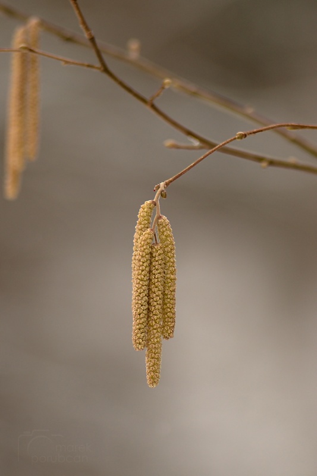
- So how far away from us is the cluster of catkins at 153,289 in this picture?
- Roughly 22.3 cm from the viewpoint.
- So how far away from us is point 16,112 in this picture?
- Roughly 28.6 cm from the viewpoint.
- So how far away from us is point 28,144 in this picture?
- Roughly 29.1 cm from the viewpoint.
